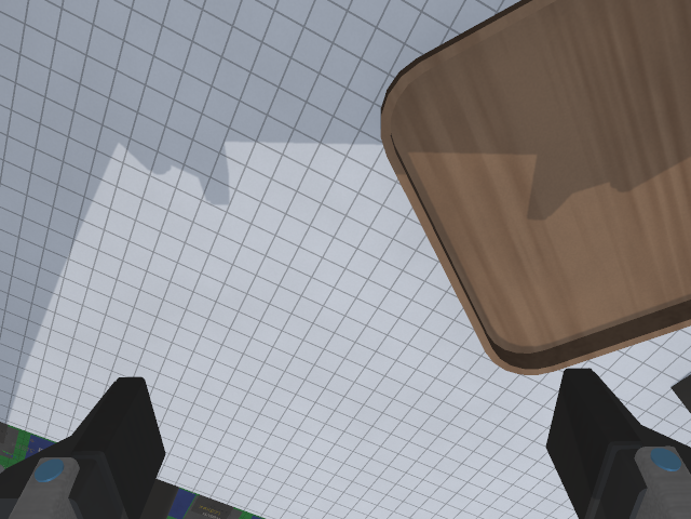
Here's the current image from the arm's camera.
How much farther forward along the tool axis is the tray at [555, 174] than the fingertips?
Approximately 6.8cm.

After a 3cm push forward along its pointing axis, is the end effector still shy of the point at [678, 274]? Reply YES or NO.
YES.

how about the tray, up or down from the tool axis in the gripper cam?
Up.

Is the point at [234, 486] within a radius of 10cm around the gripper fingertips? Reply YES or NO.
NO.

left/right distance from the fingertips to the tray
Right 6.7cm.

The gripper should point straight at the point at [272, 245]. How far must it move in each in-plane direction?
Left 2.9cm / up 0.7cm.

